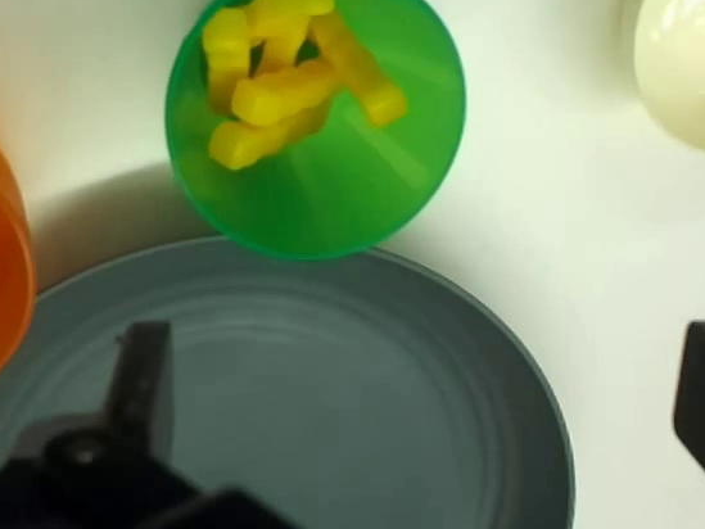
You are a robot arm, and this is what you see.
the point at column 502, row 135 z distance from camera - 33.9 centimetres
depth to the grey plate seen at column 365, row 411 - 37.6 centimetres
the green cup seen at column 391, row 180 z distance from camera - 26.7 centimetres
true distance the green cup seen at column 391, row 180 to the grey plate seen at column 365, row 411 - 13.7 centimetres
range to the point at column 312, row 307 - 34.7 centimetres
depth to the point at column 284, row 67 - 28.9 centimetres
